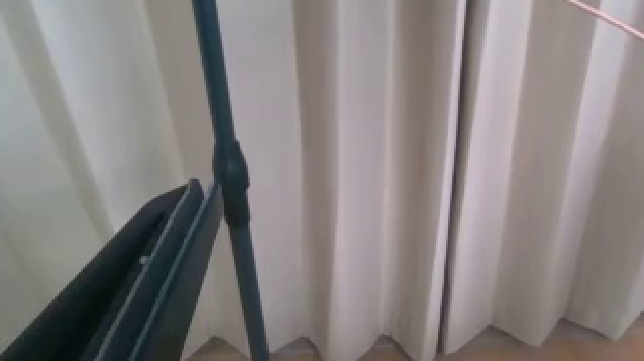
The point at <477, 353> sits one hundred forty-three centimetres from the camera.
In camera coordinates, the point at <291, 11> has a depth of ninety-seven centimetres.
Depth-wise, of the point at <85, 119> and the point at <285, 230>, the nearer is the point at <85, 119>.
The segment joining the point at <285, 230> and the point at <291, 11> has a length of forty-two centimetres.
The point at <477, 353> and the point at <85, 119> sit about ninety-three centimetres from each other.
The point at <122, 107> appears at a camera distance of one hundred eight centimetres.
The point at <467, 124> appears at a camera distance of one hundred two centimetres.
